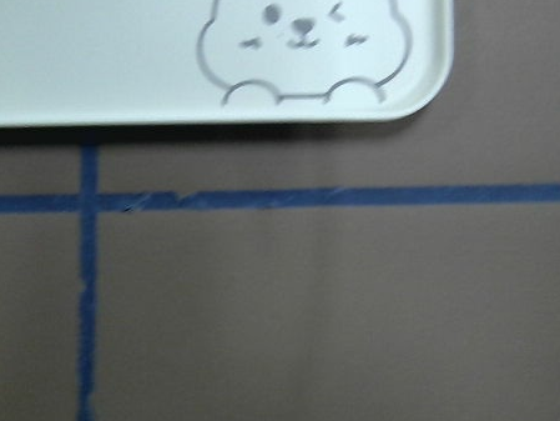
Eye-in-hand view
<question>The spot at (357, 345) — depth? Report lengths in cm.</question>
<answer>30.7</answer>
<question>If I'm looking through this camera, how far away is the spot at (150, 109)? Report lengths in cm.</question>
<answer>31.0</answer>
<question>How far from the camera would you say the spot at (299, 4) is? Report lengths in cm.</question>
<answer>31.3</answer>
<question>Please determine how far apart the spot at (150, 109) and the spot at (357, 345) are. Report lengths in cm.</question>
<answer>16.8</answer>
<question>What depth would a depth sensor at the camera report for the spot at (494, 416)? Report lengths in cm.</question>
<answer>30.5</answer>
